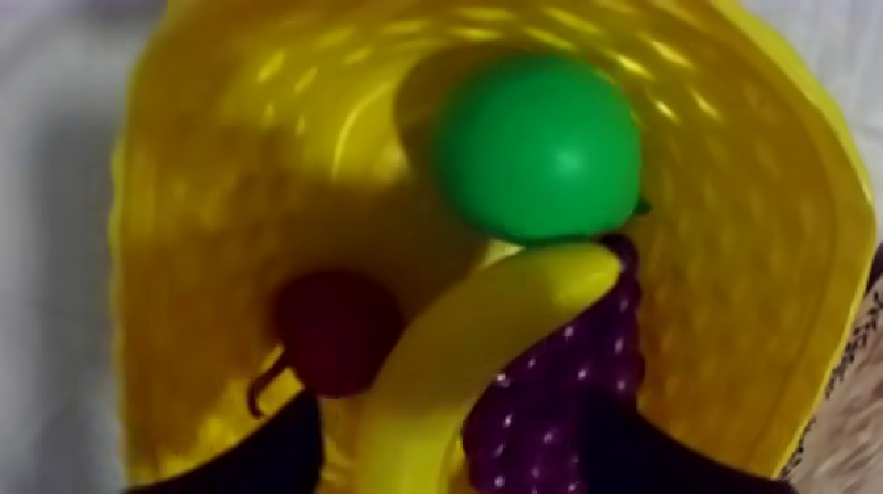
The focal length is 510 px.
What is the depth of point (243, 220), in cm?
16.4
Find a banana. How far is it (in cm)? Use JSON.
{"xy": [507, 306], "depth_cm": 14.2}
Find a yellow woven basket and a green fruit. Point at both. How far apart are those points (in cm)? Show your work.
Yellow woven basket: pixel (271, 191), depth ≈ 16.9 cm
Green fruit: pixel (535, 135), depth ≈ 14.1 cm
Gap in the image plane ≈ 8.7 cm
Depth gap = 16.9 - 14.1 = 2.8 cm
Straight-line distance = sqrt(gap in the image plane^2 + depth gap^2) = sqrt(8.7^2 + 2.8^2) = 9.1 cm
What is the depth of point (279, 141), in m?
0.16
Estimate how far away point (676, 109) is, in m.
0.15
